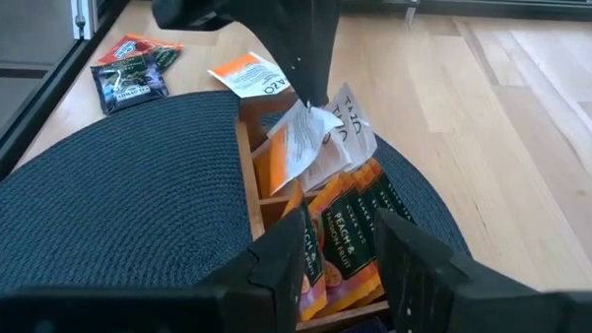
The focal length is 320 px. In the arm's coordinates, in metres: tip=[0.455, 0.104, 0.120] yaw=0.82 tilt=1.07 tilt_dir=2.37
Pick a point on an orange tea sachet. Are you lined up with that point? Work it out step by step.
Orange tea sachet: pixel (312, 290)
Spot straight below the gripper: (325, 305)
Offset right in the picture ≈ -0.007 m
Offset up in the picture ≈ 0.007 m
Picture right, in the arm's axes = (cos(yaw), sin(yaw)) = (cos(0.82), sin(0.82)) = (0.682, 0.731)
Picture up, in the arm's axes = (-sin(yaw), cos(yaw)) = (-0.731, 0.682)
Move = offset right * picture right + offset up * picture up = -0.007 * (0.682, 0.731) + 0.007 * (-0.731, 0.682) = (-0.010, 0.000) m
Target = tip + move = (0.455, 0.104) + (-0.010, 0.000) = (0.445, 0.104) m
Length of the move = sqrt((-0.010)^2 + 0.000^2) = 0.010 m
Lined up (within 0.02 m)? 0.010 < 0.02, so yes
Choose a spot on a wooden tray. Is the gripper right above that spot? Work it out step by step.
Wooden tray: pixel (316, 329)
Spot straight below the gripper: (325, 305)
Offset right in the picture ≈ -0.005 m
Offset up in the picture ≈ -0.010 m
Picture right, in the arm's axes = (cos(yaw), sin(yaw)) = (cos(0.82), sin(0.82)) = (0.682, 0.731)
Picture up, in the arm's axes = (-sin(yaw), cos(yaw)) = (-0.731, 0.682)
Move = offset right * picture right + offset up * picture up = -0.005 * (0.682, 0.731) + (-0.010) * (-0.731, 0.682) = (0.004, -0.010) m
Target = tip + move = (0.455, 0.104) + (0.004, -0.010) = (0.459, 0.094) m
Length of the move = sqrt(0.004^2 + (-0.010)^2) = 0.011 m
Lined up (within 0.02 m)? 0.011 < 0.02, so yes
